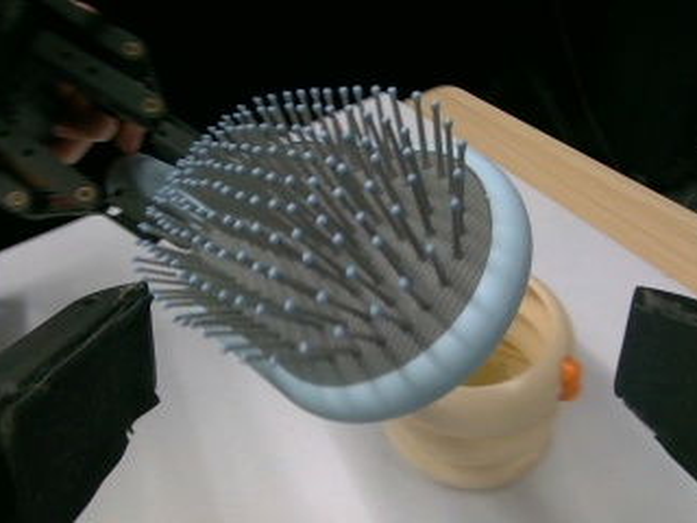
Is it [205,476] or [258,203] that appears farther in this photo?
[205,476]

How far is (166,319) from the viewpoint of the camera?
40.3 cm

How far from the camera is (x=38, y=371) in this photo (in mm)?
59

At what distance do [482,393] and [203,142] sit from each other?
15.4 cm

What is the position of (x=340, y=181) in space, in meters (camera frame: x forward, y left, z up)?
(0.105, 0.002, 0.018)

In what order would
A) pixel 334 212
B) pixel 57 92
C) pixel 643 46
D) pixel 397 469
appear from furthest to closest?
pixel 643 46 → pixel 397 469 → pixel 57 92 → pixel 334 212

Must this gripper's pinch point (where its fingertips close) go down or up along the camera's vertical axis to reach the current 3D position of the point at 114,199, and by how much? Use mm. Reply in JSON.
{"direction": "up", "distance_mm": 29}

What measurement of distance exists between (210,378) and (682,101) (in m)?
1.34

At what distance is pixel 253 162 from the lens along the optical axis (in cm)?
13.1

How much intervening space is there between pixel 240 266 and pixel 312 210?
24 mm

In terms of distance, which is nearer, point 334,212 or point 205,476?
point 334,212

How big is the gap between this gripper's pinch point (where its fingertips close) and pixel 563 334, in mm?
147

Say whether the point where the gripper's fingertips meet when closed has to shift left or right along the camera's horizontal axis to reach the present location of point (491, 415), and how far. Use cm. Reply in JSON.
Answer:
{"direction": "right", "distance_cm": 5.7}

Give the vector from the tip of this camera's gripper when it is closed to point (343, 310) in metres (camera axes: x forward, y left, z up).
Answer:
(-0.021, 0.007, -0.003)

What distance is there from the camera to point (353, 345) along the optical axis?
90mm

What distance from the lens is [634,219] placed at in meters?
0.43

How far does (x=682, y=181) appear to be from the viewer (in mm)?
1372

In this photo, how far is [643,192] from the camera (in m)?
0.45

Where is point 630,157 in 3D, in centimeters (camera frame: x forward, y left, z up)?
(136.3, -80.4, 29.5)

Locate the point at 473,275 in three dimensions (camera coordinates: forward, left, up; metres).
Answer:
(0.086, -0.022, -0.003)

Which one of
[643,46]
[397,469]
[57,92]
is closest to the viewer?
[57,92]

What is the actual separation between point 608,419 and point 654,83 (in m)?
1.24

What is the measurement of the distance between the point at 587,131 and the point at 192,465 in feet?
4.78

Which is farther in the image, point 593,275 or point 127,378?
point 593,275

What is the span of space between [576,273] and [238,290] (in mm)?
325

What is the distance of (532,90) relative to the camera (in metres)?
1.39

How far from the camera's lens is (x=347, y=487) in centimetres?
28.3
